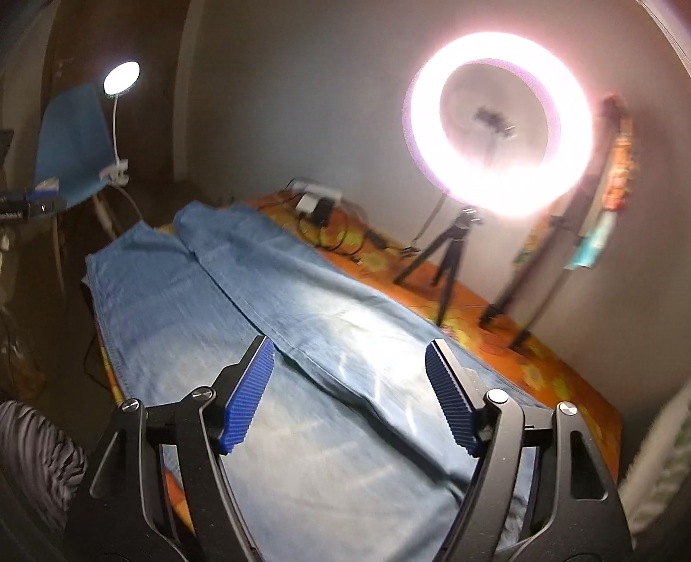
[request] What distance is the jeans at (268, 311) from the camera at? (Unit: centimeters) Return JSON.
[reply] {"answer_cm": 39.0}
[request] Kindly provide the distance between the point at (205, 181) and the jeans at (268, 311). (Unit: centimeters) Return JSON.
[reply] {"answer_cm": 126.3}
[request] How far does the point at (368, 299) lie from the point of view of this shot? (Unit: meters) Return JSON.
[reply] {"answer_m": 0.452}
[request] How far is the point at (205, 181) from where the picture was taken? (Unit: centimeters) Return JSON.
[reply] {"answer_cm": 129.5}
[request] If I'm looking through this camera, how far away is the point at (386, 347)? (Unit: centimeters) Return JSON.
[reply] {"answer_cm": 38.9}
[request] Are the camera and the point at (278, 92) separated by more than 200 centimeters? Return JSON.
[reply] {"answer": false}
